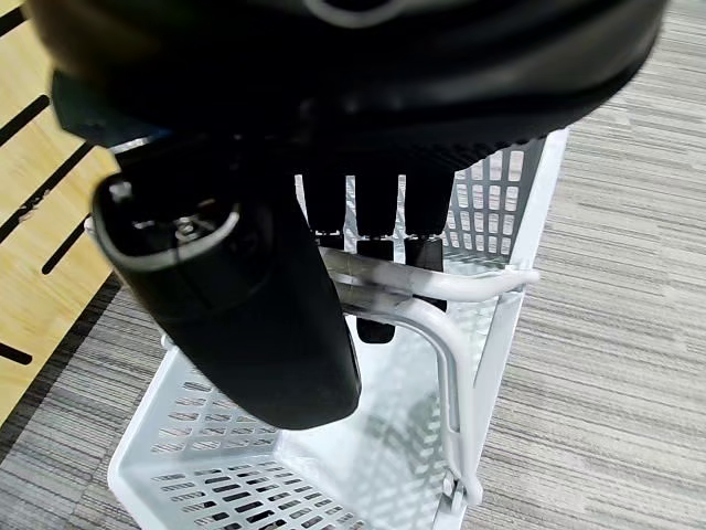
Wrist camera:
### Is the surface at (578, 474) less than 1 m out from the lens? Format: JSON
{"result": true}

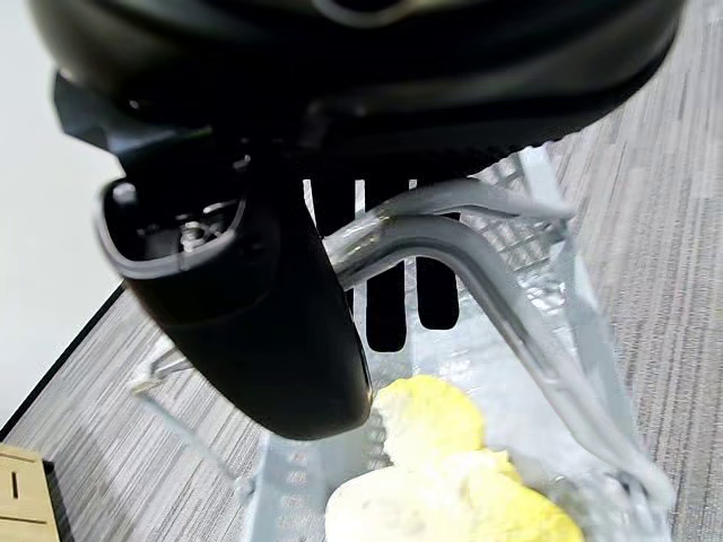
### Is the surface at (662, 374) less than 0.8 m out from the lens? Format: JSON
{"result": true}

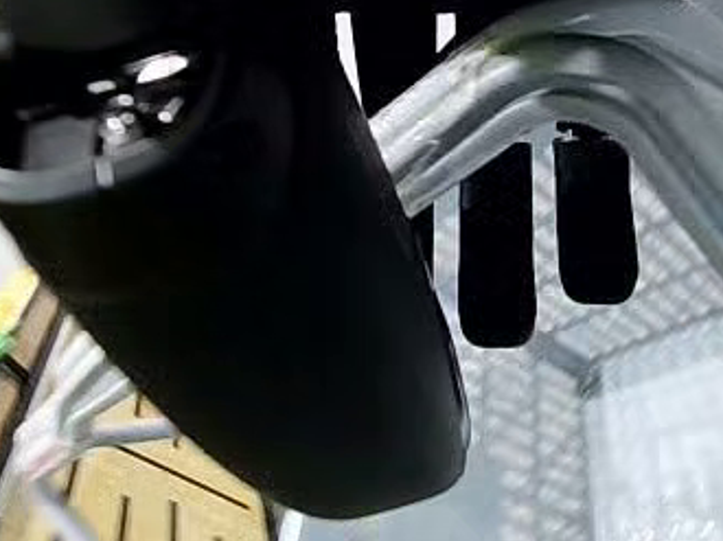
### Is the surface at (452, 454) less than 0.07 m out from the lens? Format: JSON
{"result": false}

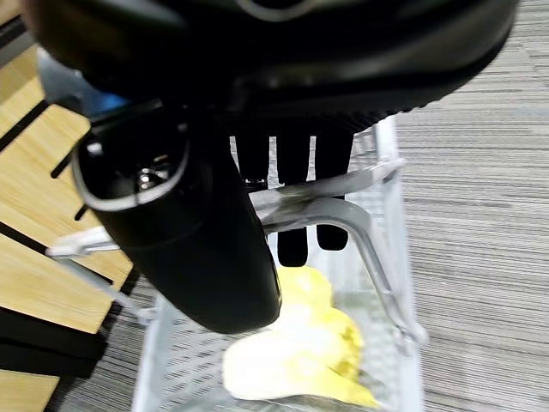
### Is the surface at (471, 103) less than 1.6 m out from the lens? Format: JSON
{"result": true}

